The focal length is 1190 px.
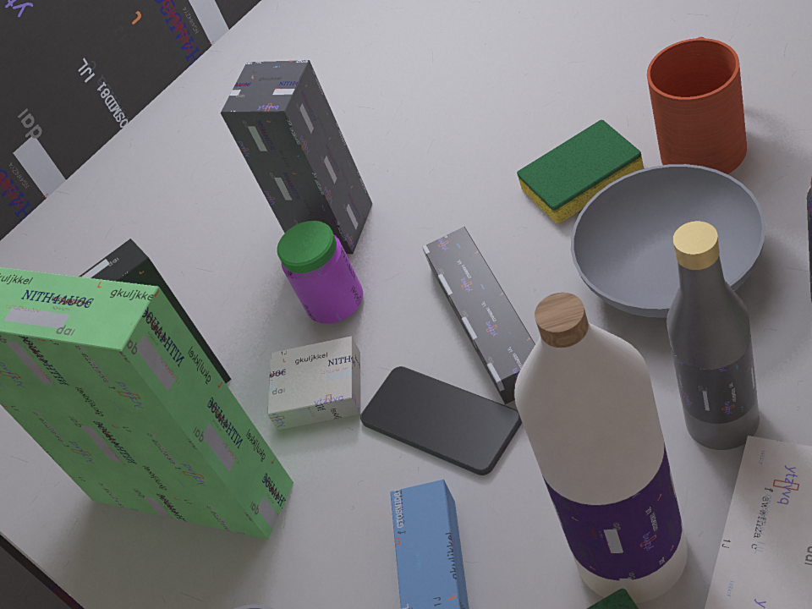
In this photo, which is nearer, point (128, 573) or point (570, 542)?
point (570, 542)

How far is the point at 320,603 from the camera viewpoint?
3.247ft

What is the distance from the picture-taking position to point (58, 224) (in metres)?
1.402

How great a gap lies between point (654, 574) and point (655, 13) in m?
0.703

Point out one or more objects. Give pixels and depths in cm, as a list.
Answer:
- bottle (601, 452): 75.0 cm
- sponge (578, 170): 118.0 cm

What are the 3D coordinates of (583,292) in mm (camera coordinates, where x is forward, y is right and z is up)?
(1117, 167, 12)

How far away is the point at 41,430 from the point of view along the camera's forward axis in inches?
40.09

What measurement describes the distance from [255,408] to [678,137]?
479 mm

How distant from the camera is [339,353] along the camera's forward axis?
111.8 centimetres

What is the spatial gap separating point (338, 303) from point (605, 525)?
42.0 cm

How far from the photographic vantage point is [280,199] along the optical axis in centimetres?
119.2

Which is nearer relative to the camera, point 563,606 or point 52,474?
point 563,606

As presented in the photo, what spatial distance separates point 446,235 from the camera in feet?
3.817

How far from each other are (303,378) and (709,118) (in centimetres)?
44.7

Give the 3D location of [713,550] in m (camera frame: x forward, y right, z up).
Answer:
(0.922, 0.238, -0.191)

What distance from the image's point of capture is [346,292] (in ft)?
3.786

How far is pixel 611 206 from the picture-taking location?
1.130m

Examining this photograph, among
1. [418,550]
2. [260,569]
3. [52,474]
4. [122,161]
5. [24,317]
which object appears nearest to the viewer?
[24,317]
